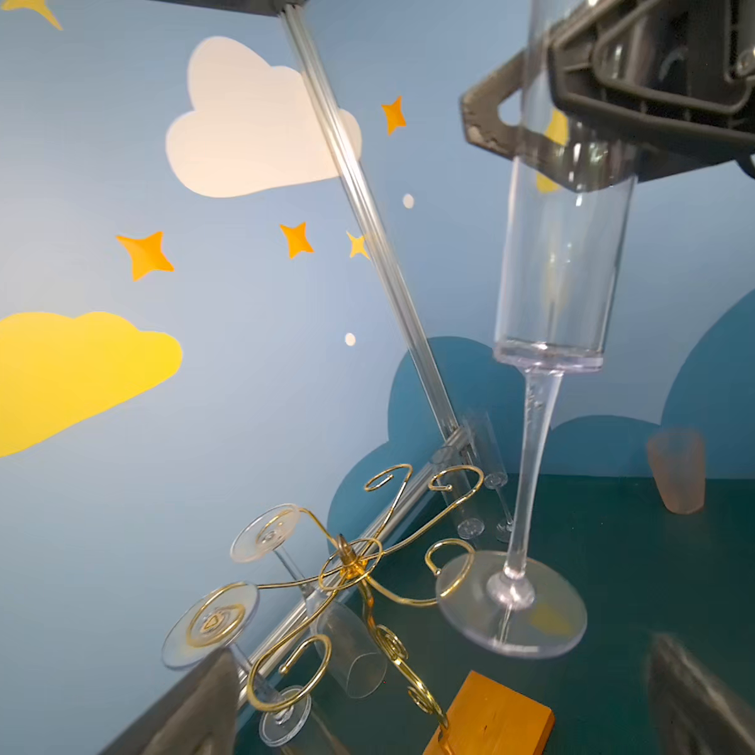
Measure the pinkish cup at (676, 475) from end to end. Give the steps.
Physical size ≈ 13.1 cm
Endpoints: (675, 428), (677, 514)
Size in pixels = √((677 - 675)² + (514 - 428)²) = 86 px
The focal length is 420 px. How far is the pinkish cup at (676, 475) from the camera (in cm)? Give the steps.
Depth = focal length · physical size / size in pixels = 420 · 13.1 / 86 = 64.0 cm
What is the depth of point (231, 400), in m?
0.639
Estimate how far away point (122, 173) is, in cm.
53.6
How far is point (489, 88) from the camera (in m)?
0.159
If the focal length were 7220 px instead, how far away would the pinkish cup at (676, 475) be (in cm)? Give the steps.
Depth = focal length · physical size / size in pixels = 7220 · 13.1 / 86 = 1099.8 cm
